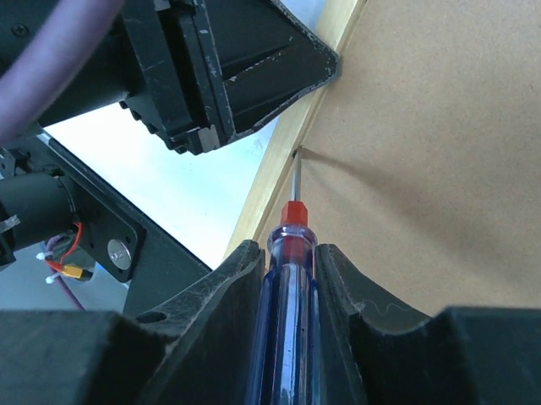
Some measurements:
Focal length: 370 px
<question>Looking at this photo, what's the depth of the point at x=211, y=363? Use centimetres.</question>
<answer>6.3cm</answer>
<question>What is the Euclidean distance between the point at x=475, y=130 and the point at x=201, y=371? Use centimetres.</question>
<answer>16.6cm</answer>
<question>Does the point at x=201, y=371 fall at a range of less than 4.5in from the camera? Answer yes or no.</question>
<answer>Yes</answer>
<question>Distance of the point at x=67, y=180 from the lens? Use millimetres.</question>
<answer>342mm</answer>
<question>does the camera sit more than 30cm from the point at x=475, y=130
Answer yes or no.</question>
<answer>No</answer>
